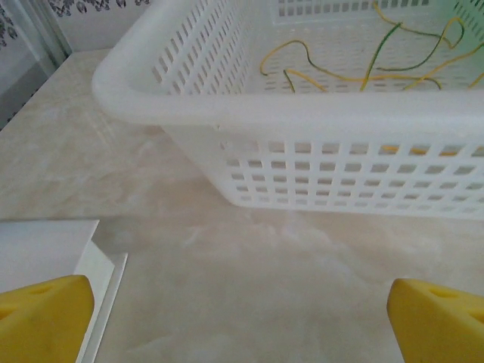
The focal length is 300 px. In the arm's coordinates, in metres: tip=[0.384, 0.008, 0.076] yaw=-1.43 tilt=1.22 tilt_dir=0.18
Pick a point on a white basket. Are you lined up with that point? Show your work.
White basket: at (227, 106)
Where the gripper would land if lowered straight down: (253, 349)
Error right in the picture ≈ 0.001 m
Error up in the picture ≈ 0.040 m
Picture right, in the arm's axes = (cos(yaw), sin(yaw)) = (cos(-1.43), sin(-1.43)) = (0.140, -0.990)
Picture up, in the arm's axes = (-sin(yaw), cos(yaw)) = (0.990, 0.140)
Move = error right * picture right + error up * picture up = 0.001 * (0.140, -0.990) + 0.040 * (0.990, 0.140) = (0.040, 0.005) m
Target = tip + move = (0.384, 0.008) + (0.040, 0.005) = (0.424, 0.013) m
Distance to move = sqrt(0.040^2 + 0.005^2) = 0.040 m
Lined up (within 0.02 m)? 0.040 >= 0.02, so no
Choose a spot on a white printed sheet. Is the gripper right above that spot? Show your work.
White printed sheet: at (45, 246)
Where the gripper would land if lowered straight down: (253, 349)
Error right in the picture ≈ -0.100 m
Error up in the picture ≈ 0.038 m
Picture right, in the arm's axes = (cos(yaw), sin(yaw)) = (cos(-1.43), sin(-1.43)) = (0.140, -0.990)
Picture up, in the arm's axes = (-sin(yaw), cos(yaw)) = (0.990, 0.140)
Move = error right * picture right + error up * picture up = -0.100 * (0.140, -0.990) + 0.038 * (0.990, 0.140) = (0.024, 0.104) m
Target = tip + move = (0.384, 0.008) + (0.024, 0.104) = (0.408, 0.112) m
Distance to move = sqrt(0.024^2 + 0.104^2) = 0.107 m
Lined up (within 0.02 m)? 0.107 >= 0.02, so no
